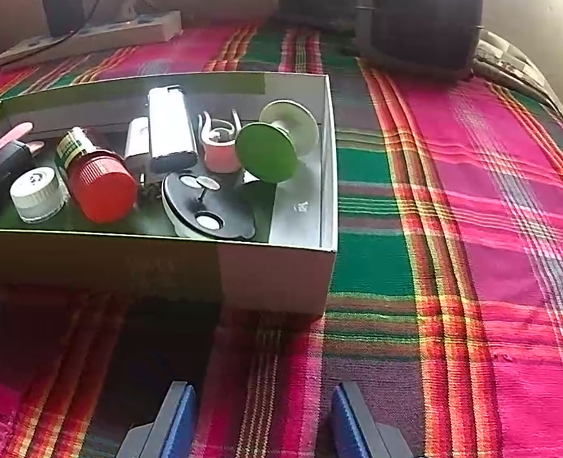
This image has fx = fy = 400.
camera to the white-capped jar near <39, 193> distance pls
172 mm from the camera.
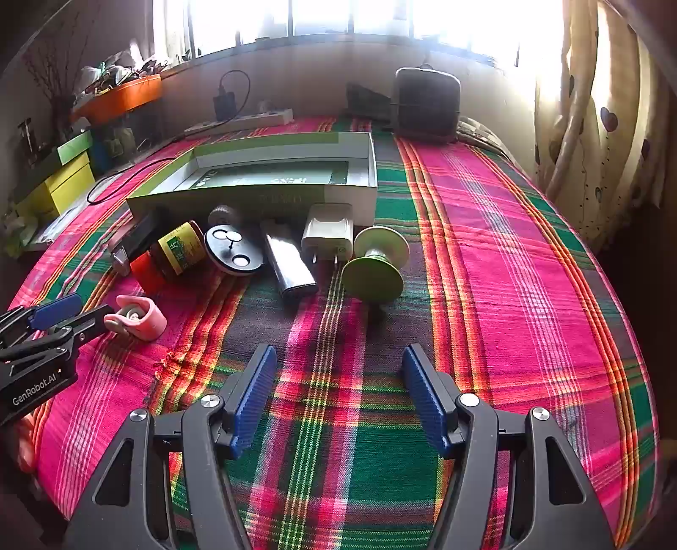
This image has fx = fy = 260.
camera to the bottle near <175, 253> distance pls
145 mm from the camera.
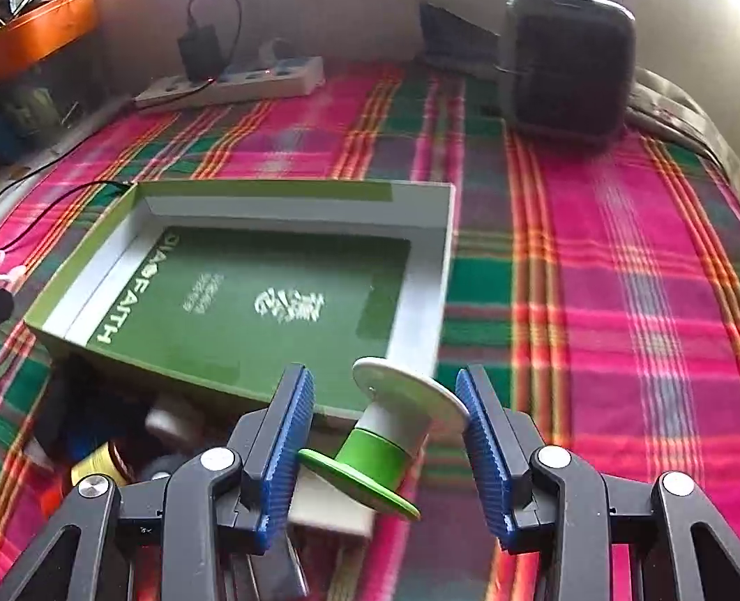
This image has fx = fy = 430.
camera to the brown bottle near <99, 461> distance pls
152 mm from the camera.
